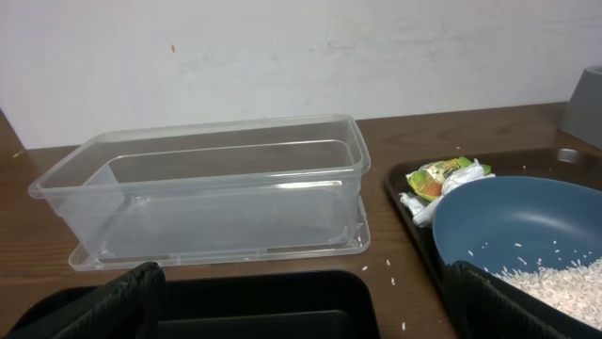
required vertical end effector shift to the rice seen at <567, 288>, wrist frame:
12.9 centimetres down
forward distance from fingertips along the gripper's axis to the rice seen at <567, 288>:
11.5 centimetres
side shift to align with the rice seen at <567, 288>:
22.3 centimetres right
